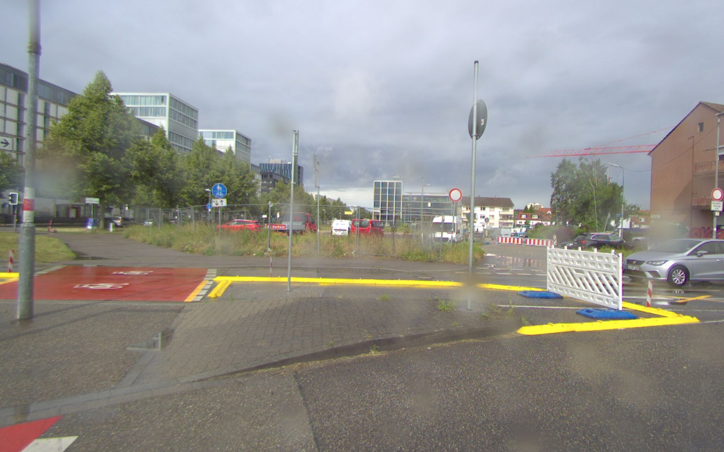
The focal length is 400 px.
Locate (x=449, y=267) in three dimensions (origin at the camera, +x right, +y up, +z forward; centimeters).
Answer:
(309, -141, 1426)

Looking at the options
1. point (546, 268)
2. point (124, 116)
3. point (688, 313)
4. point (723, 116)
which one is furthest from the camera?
point (124, 116)

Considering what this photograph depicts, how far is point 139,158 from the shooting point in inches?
1509

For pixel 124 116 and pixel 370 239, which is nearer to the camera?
pixel 370 239

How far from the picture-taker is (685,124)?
36947 millimetres

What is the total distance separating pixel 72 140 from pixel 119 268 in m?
33.0

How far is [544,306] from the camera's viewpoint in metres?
8.63

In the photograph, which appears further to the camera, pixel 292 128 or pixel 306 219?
pixel 306 219

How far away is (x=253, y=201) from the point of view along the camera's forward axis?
78968 mm

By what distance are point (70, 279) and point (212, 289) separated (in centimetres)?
318

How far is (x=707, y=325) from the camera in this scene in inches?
249

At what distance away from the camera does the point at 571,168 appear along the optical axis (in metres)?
62.4

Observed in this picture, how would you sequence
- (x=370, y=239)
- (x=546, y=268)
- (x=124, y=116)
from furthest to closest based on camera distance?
(x=124, y=116), (x=370, y=239), (x=546, y=268)

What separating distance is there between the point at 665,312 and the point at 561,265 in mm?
1919

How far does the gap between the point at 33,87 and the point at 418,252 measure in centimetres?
1324

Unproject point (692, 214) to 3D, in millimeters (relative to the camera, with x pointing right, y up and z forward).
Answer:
(30128, 1018, 36220)

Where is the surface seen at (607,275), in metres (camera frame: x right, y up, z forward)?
(4.45, -0.87, 7.23)

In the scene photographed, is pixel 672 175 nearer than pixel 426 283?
No

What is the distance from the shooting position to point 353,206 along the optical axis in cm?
1613

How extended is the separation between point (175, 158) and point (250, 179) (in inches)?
808

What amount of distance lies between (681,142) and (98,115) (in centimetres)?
5385

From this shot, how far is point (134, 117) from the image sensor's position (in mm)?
40161

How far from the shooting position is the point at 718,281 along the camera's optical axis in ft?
39.9
